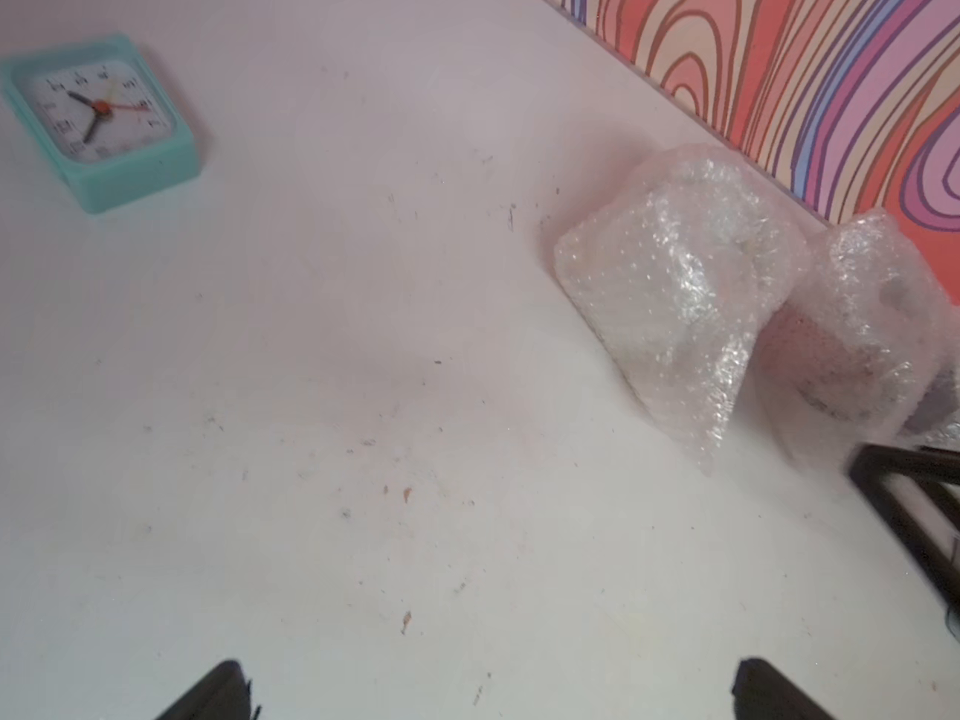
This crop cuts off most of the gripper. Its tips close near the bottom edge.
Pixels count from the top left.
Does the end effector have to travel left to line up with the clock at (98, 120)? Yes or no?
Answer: Yes
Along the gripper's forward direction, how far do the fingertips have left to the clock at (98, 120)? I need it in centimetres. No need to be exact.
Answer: The clock at (98, 120) lies ahead of the gripper tips, along the gripper axis, by 21 cm.
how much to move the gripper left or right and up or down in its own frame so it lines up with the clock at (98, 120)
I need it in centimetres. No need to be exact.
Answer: In the gripper frame, pointing the fingers straight at the clock at (98, 120) calls for a shift of 18 cm to the left and 10 cm up.
